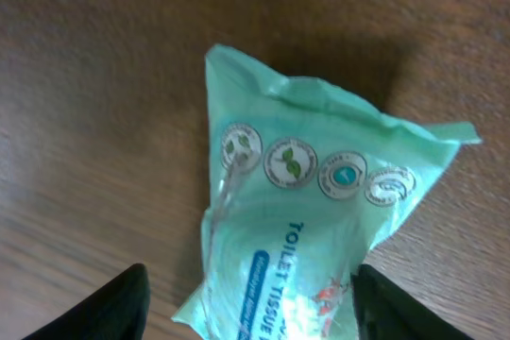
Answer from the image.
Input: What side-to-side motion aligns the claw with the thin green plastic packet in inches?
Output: right 0.9 inches
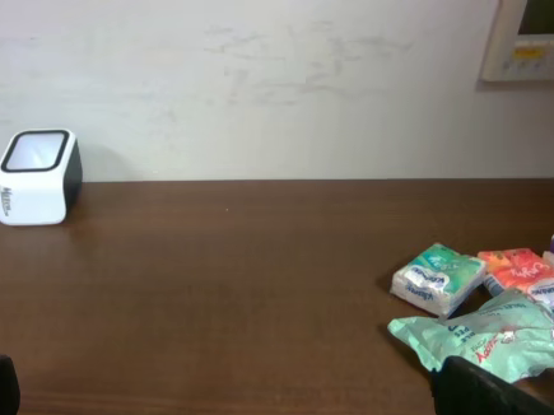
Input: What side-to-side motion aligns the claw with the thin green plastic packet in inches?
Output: right 8.1 inches
